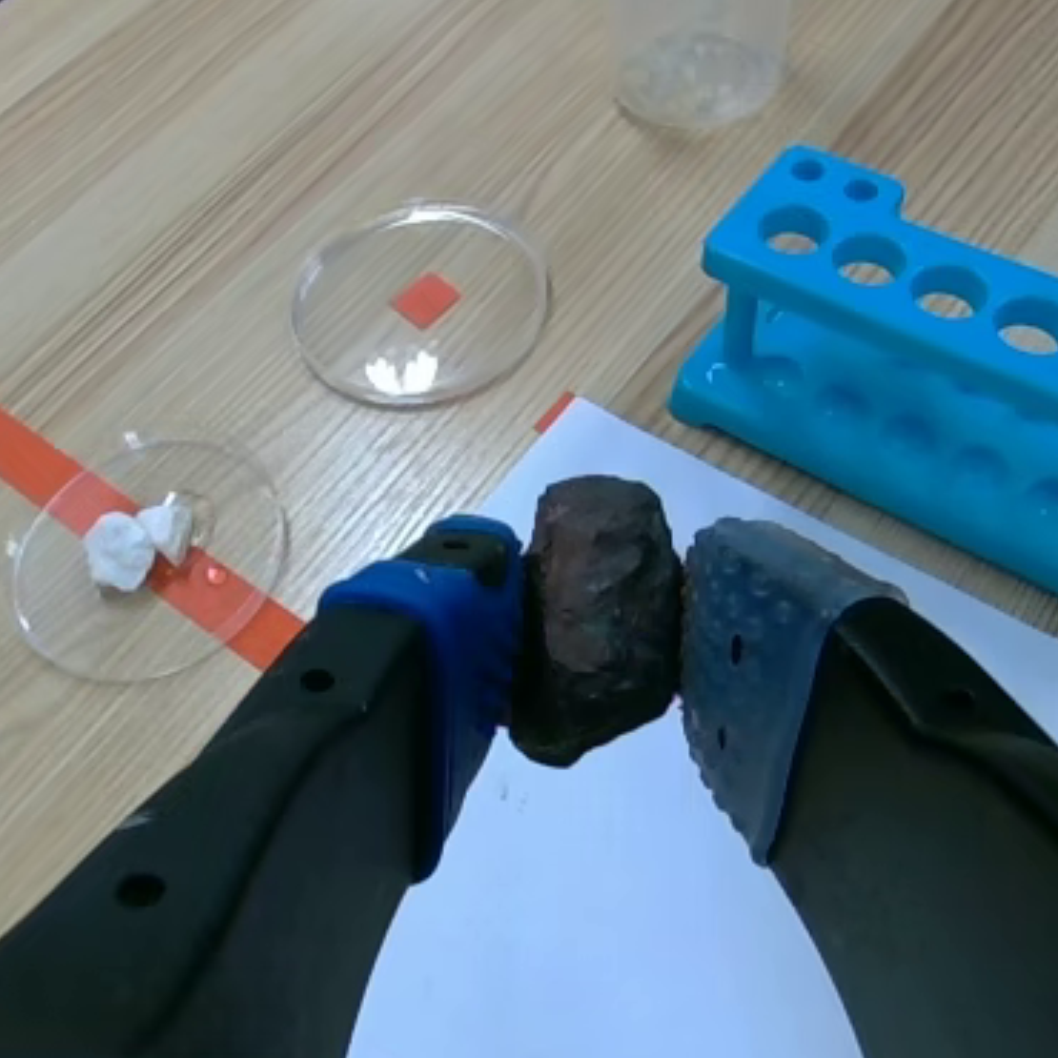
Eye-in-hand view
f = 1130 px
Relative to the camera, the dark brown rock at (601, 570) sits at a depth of 5 inches.
